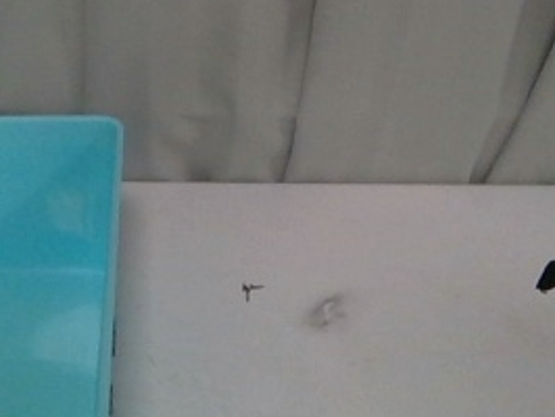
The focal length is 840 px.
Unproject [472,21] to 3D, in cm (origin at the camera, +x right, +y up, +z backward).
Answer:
(11.6, 11.2, -51.1)

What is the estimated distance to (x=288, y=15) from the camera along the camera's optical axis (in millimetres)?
502

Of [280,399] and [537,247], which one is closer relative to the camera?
[280,399]

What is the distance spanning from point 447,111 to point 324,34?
0.354 feet

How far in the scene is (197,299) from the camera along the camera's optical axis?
488 mm

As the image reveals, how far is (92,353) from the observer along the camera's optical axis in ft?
1.449

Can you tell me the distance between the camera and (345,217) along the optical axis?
1.870ft

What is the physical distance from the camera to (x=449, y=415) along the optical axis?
0.440m

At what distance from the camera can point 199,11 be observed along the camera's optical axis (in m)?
0.485

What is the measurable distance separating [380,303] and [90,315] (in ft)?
0.549

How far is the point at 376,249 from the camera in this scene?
545mm

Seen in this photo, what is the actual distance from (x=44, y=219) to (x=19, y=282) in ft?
0.136

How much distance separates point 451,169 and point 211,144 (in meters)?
0.170

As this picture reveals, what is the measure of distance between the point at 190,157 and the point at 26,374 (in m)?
0.202

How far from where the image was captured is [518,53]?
1.775 ft

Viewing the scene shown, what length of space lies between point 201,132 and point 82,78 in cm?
8.8

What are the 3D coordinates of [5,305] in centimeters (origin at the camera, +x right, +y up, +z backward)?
(-15.5, -5.5, -46.4)

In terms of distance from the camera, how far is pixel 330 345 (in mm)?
470

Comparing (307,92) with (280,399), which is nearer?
(280,399)

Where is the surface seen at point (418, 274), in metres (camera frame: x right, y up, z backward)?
(0.084, -0.039, -0.529)
